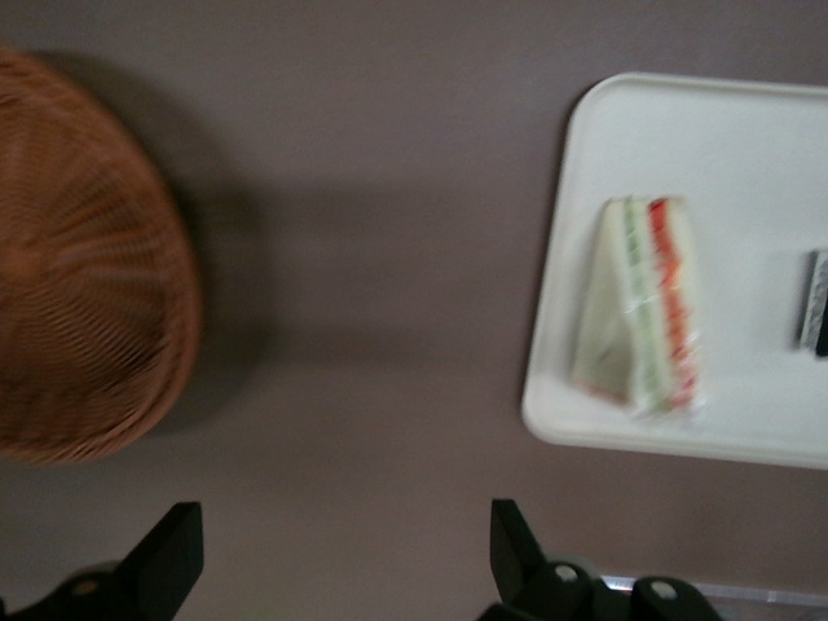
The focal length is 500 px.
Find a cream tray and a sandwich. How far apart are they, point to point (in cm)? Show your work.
Cream tray: at (723, 142), depth ≈ 32.9 cm
Sandwich: at (642, 313), depth ≈ 33.9 cm
Offset in the image plane ≈ 12.3 cm
Depth offset = 33.9 - 32.9 = 1.0 cm
Total distance = sqrt(offset in the image plane^2 + depth offset^2) = sqrt(12.3^2 + 1.0^2) = 12.3 cm
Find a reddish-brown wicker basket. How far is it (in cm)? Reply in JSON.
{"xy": [78, 272], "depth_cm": 36.6}
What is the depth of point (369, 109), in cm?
33.4
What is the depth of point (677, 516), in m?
0.430
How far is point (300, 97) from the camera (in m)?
0.334
